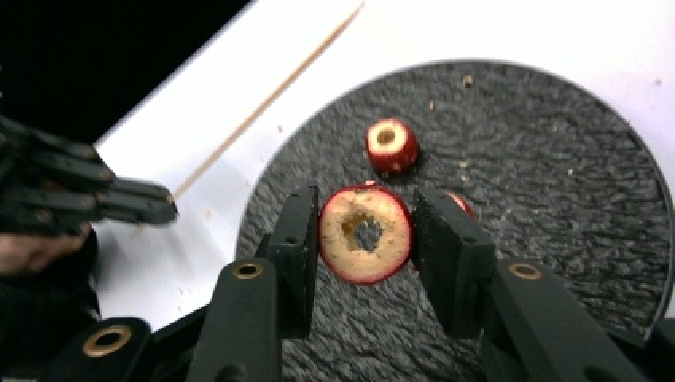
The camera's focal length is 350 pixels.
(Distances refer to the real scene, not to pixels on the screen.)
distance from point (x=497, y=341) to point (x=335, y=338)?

About 11.3 cm, straight-line.

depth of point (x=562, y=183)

Close to 15.4 cm.

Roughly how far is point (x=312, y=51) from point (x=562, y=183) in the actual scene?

I get 26.0 cm.

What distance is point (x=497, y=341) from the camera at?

Depth: 6.5 cm.

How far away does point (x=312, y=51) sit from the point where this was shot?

Depth: 33.9 cm.

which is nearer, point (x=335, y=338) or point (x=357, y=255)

That's point (x=357, y=255).

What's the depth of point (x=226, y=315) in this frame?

Its depth is about 5.5 cm.

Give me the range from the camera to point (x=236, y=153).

Maybe 30.5 cm.

